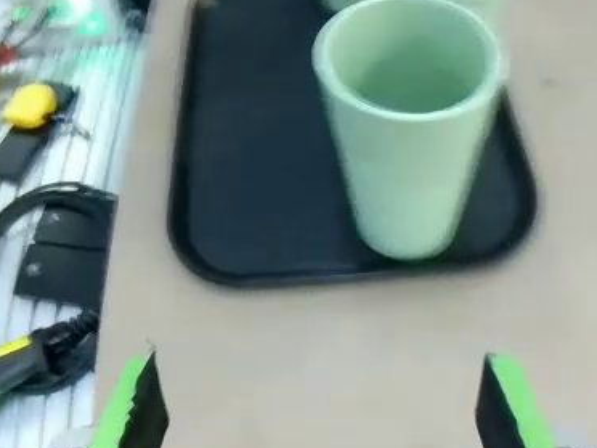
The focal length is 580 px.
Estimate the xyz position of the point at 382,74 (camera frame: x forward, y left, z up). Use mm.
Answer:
(327, -48, 86)

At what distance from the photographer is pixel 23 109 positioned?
662 millimetres

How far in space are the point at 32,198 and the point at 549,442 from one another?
0.634 metres

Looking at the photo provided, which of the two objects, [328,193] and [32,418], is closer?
[328,193]

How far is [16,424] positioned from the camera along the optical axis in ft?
1.650

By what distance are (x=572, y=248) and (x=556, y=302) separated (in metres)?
0.045

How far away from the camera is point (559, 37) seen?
1.562 ft

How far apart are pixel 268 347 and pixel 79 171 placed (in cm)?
39.2

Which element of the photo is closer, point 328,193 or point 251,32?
point 328,193

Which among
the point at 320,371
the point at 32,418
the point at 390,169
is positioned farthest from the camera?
the point at 32,418

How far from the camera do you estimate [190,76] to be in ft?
1.594

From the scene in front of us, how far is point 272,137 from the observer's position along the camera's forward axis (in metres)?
0.451

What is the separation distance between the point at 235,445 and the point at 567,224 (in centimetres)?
27.0

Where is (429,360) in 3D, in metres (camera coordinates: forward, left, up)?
(0.350, -0.081, -0.085)

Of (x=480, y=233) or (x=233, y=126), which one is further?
(x=233, y=126)

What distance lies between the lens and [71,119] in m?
0.677

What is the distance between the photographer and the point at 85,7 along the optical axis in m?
0.753

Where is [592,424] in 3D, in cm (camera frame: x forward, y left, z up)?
(31.4, -18.1, -12.5)

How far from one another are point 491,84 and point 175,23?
374 millimetres

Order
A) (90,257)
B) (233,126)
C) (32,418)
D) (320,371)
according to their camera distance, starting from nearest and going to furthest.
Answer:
(320,371)
(233,126)
(32,418)
(90,257)

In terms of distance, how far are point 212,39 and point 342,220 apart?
0.231m

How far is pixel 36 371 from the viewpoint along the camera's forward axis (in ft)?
1.606

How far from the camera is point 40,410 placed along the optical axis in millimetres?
511
